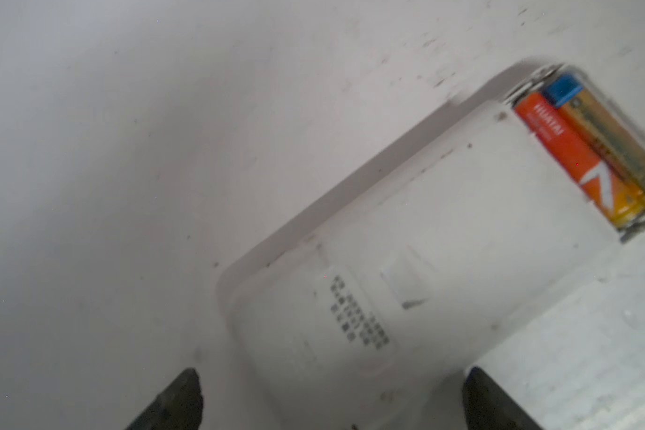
- Move the jaws to point at the white remote control near column 392, row 292: how far each way (inches)? Number only. Count right and up as positive.
= 0.7, 1.0
- How far forward, along the gripper's axis, is the white remote control near column 392, row 292 from the tips of the jaws (inches)? Number only.
= 0.3
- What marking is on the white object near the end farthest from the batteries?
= A patch of small dark squares
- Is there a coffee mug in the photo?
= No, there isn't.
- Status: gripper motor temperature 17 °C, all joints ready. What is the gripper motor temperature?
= The gripper motor temperature is 17 °C.
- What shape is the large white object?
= It is a long rectangle with rounded corners.
